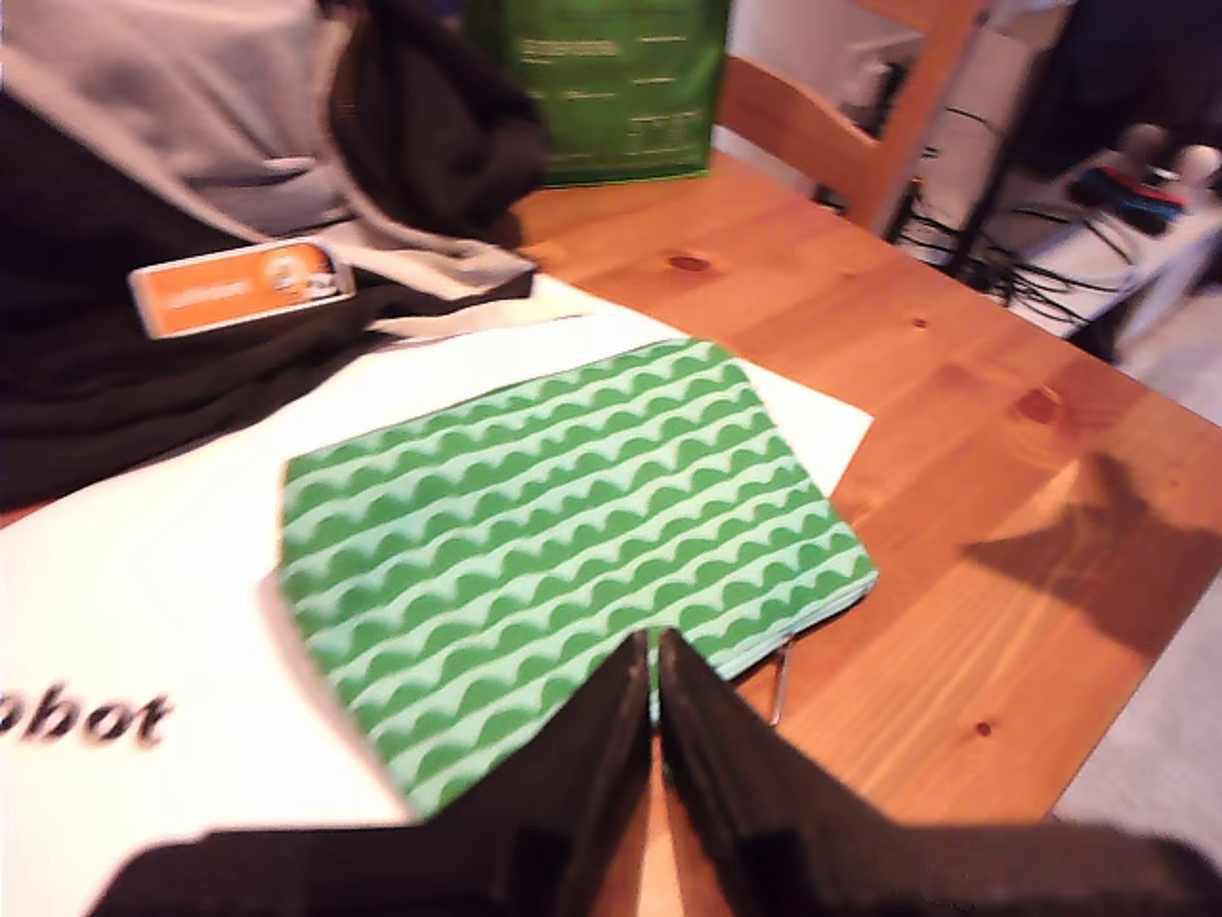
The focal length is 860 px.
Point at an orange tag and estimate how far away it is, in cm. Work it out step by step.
Location: (239, 285)
Opposite edges: (234, 249), (249, 322)
Size in the image = √((249 − 234)² + (322 − 249)²) = 75 px
True size ≈ 3.8 cm
Depth = focal length × true size ÷ size in the image = 860 × 3.8 ÷ 75 = 43.6 cm
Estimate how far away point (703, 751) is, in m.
0.092
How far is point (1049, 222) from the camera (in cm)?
157.4
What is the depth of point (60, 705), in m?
0.293
